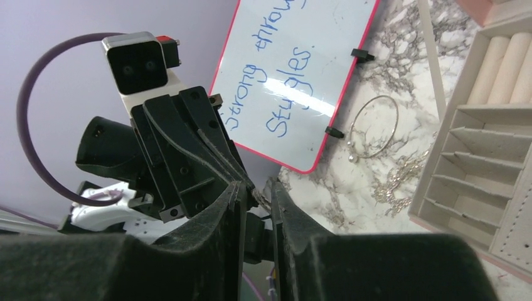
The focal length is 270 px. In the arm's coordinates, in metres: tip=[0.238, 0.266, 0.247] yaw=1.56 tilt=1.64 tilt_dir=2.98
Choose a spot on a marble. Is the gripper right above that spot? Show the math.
Marble: at (333, 191)
Going straight down, the gripper lands at: (528, 271)
Offset right in the picture ≈ -0.188 m
Offset up in the picture ≈ 0.230 m
Picture right, in the arm's axes = (cos(yaw), sin(yaw)) = (cos(1.56), sin(1.56)) = (0.011, 1.000)
Picture up, in the arm's axes = (-sin(yaw), cos(yaw)) = (-1.000, 0.011)
Move = offset right × picture right + offset up × picture up = -0.188 × (0.011, 1.000) + 0.230 × (-1.000, 0.011) = (-0.232, -0.185) m
New position = tip + move = (0.238, 0.266) + (-0.232, -0.185) = (0.006, 0.081) m
Distance to move = √((-0.232)² + (-0.185)²) = 0.297 m
Lined up (within 0.02 m)? 0.297 ≥ 0.02, so no
